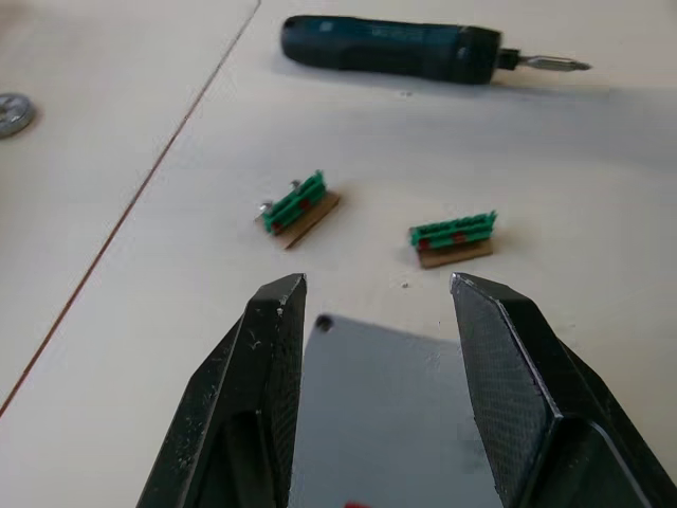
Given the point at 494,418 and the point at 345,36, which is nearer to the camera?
the point at 494,418

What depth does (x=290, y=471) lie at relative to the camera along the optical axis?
0.238 ft

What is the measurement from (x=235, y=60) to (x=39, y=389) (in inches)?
11.15

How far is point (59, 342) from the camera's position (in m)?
0.221

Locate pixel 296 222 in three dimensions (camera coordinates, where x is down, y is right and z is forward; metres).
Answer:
(-0.018, -0.026, 0.253)

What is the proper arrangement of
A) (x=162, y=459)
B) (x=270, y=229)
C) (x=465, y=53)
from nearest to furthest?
1. (x=162, y=459)
2. (x=270, y=229)
3. (x=465, y=53)

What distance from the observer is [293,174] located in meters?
0.280

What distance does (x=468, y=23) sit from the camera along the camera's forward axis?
0.373 meters

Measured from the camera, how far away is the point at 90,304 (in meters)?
0.233

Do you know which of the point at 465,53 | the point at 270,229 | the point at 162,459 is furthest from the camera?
the point at 465,53

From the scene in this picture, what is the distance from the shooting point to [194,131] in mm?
308

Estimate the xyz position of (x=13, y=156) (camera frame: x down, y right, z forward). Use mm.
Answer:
(-70, -236, 298)

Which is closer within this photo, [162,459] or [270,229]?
[162,459]

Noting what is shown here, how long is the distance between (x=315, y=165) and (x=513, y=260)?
140 millimetres

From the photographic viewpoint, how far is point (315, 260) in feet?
0.799

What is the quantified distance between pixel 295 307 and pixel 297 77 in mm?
299

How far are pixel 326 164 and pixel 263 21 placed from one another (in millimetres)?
197

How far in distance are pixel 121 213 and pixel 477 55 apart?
10.62 inches

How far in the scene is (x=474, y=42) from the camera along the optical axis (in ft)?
0.963

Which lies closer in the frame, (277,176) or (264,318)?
(264,318)

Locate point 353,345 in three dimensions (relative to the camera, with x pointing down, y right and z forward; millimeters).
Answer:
(33, 5, 151)

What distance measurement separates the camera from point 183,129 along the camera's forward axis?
12.19 inches
